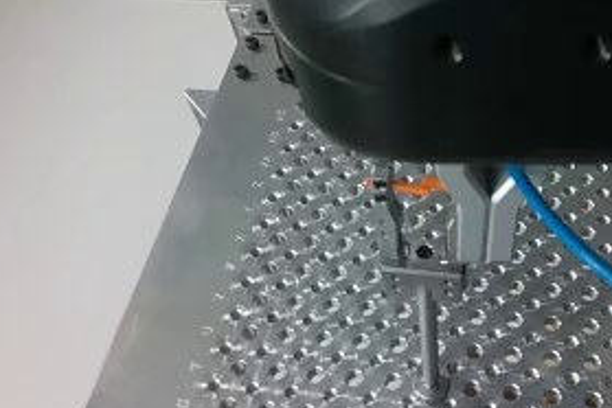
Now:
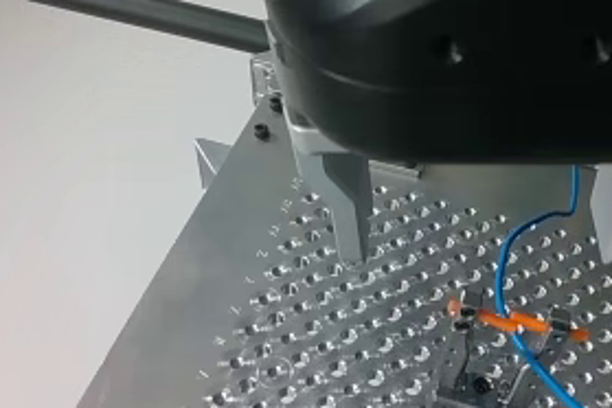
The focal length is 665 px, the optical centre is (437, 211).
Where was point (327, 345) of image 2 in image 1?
[326, 255]
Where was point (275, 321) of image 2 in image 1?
[277, 241]
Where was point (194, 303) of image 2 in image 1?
[202, 238]
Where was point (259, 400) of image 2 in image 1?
[272, 311]
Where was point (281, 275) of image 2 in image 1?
[277, 200]
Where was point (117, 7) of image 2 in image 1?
out of view
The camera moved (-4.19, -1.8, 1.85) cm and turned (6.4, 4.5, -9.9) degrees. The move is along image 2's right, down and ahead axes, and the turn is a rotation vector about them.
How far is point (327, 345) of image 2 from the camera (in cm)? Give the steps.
In image 1: (326, 255)
Lens distortion: small
Without the rotation = (326, 255) rotated by (-6.4, -4.5, 9.9) degrees = (257, 306)
Shift in x = 257 - 327 = -70 px
Pixels from centre = 257 - 437 = -180 px
Depth = (focal length · move right - pixels from centre · move ahead) / shift = (665 · (-4.19) - (-180) · 1.85) / (-70) = (-2786.35 - (-333)) / (-70) = -2453.35 / (-70) = 35.0 cm
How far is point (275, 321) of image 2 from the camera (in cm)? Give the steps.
In image 1: (277, 241)
Lens distortion: small
Without the rotation = (277, 241) rotated by (-6.4, -4.5, 9.9) degrees = (210, 284)
Shift in x = 210 - 275 = -65 px
Pixels from centre = 210 - 437 = -227 px
Depth = (focal length · move right - pixels from centre · move ahead) / shift = (665 · (-4.19) - (-227) · 1.85) / (-65) = (-2786.35 - (-419.95)) / (-65) = -2366.4 / (-65) = 36.4 cm
